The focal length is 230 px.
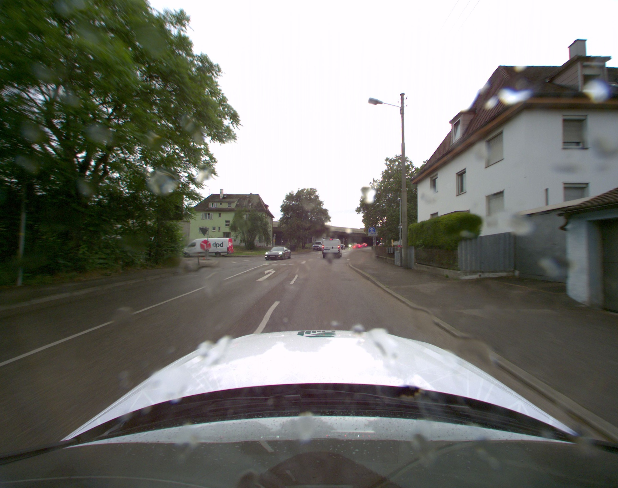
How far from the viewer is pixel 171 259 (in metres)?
14.4

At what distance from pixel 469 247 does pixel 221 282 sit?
396 inches

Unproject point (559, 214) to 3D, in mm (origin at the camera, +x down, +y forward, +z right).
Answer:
(-687, 5768, 6149)

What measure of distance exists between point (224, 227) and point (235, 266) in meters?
33.6

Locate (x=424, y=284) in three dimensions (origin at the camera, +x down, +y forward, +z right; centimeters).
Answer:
(145, 814, 390)

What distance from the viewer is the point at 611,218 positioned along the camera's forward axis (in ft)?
16.9

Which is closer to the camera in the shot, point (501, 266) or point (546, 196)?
point (501, 266)

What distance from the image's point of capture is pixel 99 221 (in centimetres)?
1073

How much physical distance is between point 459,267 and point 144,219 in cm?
1497

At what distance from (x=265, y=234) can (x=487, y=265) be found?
36.4m

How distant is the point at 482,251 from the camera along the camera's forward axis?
337 inches

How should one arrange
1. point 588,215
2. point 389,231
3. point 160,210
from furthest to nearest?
1. point 389,231
2. point 160,210
3. point 588,215

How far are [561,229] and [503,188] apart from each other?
5897mm

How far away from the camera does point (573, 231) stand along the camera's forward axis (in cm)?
570

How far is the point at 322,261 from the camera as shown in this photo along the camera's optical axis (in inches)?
834

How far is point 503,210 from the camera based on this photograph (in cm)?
1097

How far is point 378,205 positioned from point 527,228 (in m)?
30.8

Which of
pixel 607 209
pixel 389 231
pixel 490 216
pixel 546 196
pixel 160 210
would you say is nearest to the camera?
pixel 607 209

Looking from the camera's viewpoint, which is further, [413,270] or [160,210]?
[160,210]

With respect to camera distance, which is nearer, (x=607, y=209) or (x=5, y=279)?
(x=607, y=209)

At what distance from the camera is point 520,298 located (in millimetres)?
5933

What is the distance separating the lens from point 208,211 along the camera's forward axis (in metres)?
48.4

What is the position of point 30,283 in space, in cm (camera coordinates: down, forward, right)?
(133, 767, -940)
